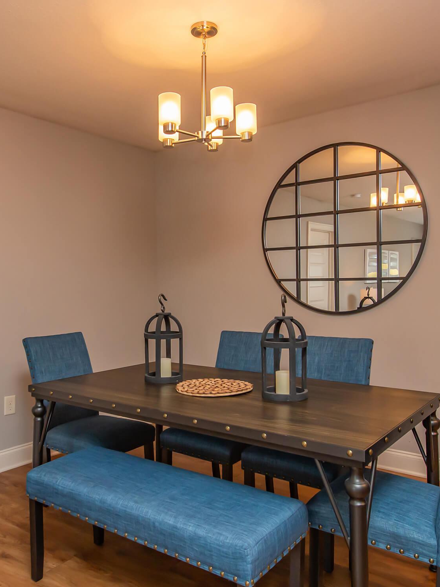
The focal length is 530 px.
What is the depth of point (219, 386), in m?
2.291
